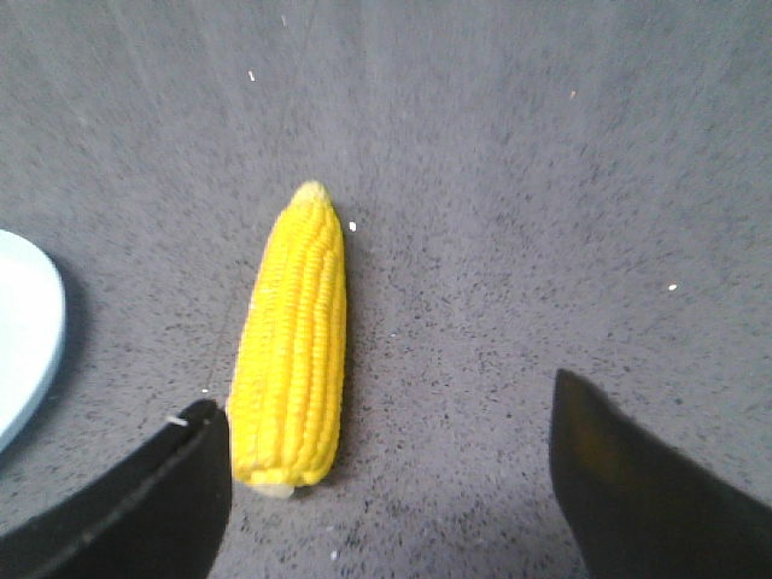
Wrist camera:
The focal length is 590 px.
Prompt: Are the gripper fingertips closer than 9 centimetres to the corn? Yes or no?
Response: no

